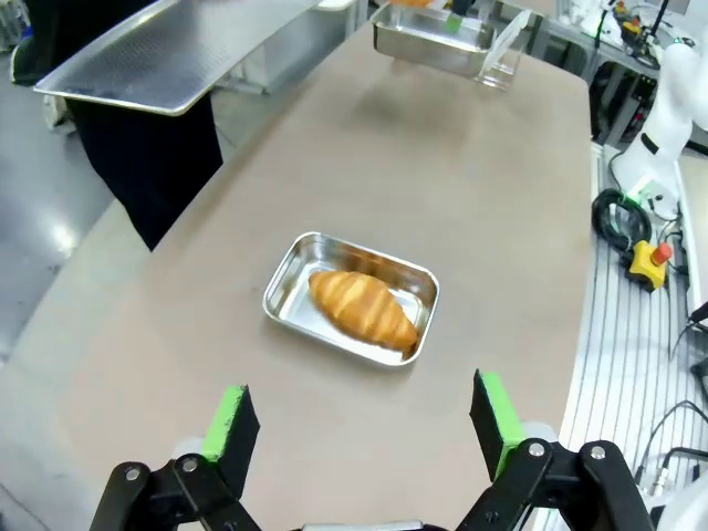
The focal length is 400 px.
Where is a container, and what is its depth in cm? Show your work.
Location: (315, 251)
Edge pixels: (335, 345), (367, 249)
Span in pixels = sqrt((367 - 335)^2 + (345 - 249)^2) = 101 px
Physical span: about 12.2 cm
Depth = focal length * physical span / span in pixels = 400 * 12.2 / 101 = 48.3 cm
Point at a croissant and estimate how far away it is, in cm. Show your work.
Location: (357, 301)
Edge pixels: (310, 285), (414, 327)
Span in pixels = sqrt((414 - 310)^2 + (327 - 285)^2) = 112 px
Physical span: about 13.6 cm
Depth = focal length * physical span / span in pixels = 400 * 13.6 / 112 = 48.6 cm
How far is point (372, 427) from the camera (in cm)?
42.5
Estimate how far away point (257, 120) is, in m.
2.025
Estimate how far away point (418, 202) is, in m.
0.594
